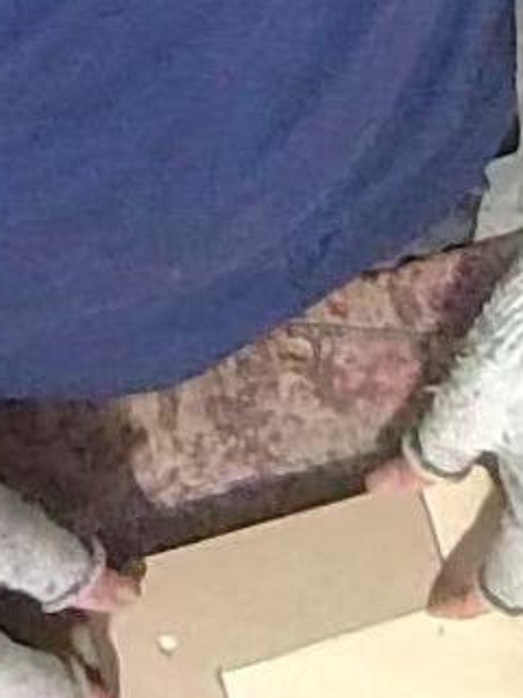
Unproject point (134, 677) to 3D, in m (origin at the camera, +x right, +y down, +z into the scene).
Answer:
(-0.051, 0.131, 0.522)

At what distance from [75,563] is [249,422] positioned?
4.13 inches

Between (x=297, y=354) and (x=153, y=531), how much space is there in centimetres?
9.7

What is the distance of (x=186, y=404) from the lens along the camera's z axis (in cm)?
55.7

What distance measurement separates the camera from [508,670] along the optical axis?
53.2 cm

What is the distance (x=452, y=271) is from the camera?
571 mm

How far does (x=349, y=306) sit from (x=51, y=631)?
18.6 cm

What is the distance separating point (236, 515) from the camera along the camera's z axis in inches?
21.56

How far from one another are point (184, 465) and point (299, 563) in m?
0.064

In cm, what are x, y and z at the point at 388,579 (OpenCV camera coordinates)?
(5.3, 9.5, 53.7)

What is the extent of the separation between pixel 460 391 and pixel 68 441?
6.77 inches

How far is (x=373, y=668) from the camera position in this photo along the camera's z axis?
53.1cm

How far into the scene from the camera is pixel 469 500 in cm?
54.1

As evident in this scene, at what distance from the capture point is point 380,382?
0.563 metres

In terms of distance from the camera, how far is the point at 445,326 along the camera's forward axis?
56.8 cm

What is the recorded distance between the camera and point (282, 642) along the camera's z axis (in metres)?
0.529

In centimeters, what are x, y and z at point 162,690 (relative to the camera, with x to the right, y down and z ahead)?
(-3.9, 13.6, 52.1)

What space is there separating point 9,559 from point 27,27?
0.854 feet
